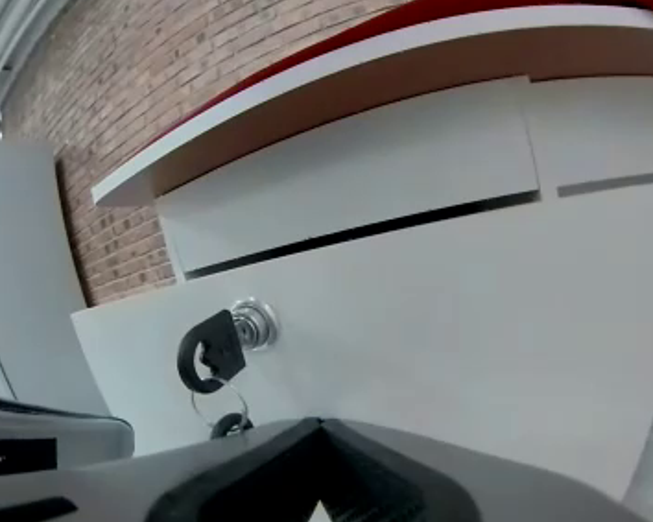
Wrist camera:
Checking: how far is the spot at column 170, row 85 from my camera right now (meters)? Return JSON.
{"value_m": 0.853}
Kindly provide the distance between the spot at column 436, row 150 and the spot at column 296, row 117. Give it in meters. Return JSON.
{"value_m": 0.094}
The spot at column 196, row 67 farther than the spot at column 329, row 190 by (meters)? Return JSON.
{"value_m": 0.616}
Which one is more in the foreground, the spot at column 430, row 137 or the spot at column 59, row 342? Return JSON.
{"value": "spot at column 430, row 137"}
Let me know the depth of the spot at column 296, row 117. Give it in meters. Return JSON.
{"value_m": 0.171}
